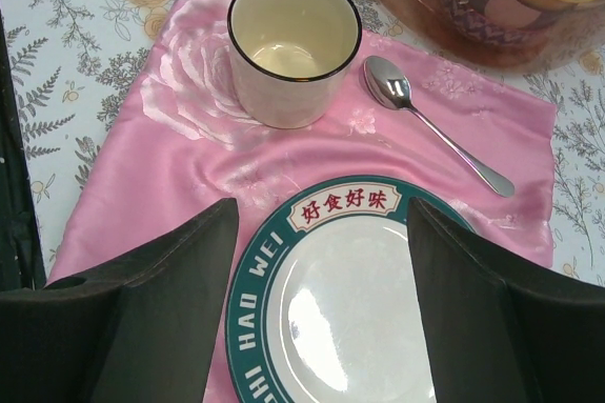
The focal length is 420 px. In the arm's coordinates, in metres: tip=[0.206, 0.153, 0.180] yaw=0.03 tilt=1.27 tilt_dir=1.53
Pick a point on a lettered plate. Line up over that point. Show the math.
Lettered plate: pixel (323, 318)
Where the gripper would land: (278, 264)
Offset right in the image ≈ 0.033 m
Offset up in the image ≈ -0.035 m
Image right, in the arm's axes = (cos(yaw), sin(yaw)) = (cos(0.03), sin(0.03)) = (1.000, 0.030)
Image up, in the arm's axes = (-sin(yaw), cos(yaw)) = (-0.030, 1.000)
Move = offset right × image right + offset up × image up = 0.033 × (1.000, 0.030) + (-0.035) × (-0.030, 1.000) = (0.034, -0.034) m
New position = tip + move = (0.206, 0.153) + (0.034, -0.034) = (0.240, 0.119) m
Distance to move = √(0.034² + (-0.034)²) = 0.048 m
Lined up already (within 0.02 m)? 0.048 ≥ 0.02, so no
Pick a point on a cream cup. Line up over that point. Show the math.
Cream cup: pixel (294, 21)
Where the gripper would land: (278, 264)
Offset right in the image ≈ 0.001 m
Offset up in the image ≈ 0.181 m
Image right, in the arm's axes = (cos(yaw), sin(yaw)) = (cos(0.03), sin(0.03)) = (1.000, 0.030)
Image up, in the arm's axes = (-sin(yaw), cos(yaw)) = (-0.030, 1.000)
Move = offset right × image right + offset up × image up = 0.001 × (1.000, 0.030) + 0.181 × (-0.030, 1.000) = (-0.004, 0.181) m
New position = tip + move = (0.206, 0.153) + (-0.004, 0.181) = (0.202, 0.334) m
Distance to move = √((-0.004)² + 0.181²) = 0.181 m
Lined up already (within 0.02 m)? 0.181 ≥ 0.02, so no
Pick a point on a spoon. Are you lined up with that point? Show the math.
Spoon: pixel (389, 86)
Where the gripper would land: (278, 264)
Offset right in the image ≈ 0.087 m
Offset up in the image ≈ 0.148 m
Image right, in the arm's axes = (cos(yaw), sin(yaw)) = (cos(0.03), sin(0.03)) = (1.000, 0.030)
Image up, in the arm's axes = (-sin(yaw), cos(yaw)) = (-0.030, 1.000)
Move = offset right × image right + offset up × image up = 0.087 × (1.000, 0.030) + 0.148 × (-0.030, 1.000) = (0.083, 0.151) m
New position = tip + move = (0.206, 0.153) + (0.083, 0.151) = (0.289, 0.304) m
Distance to move = √(0.083² + 0.151²) = 0.172 m
Lined up (within 0.02 m)? 0.172 ≥ 0.02, so no
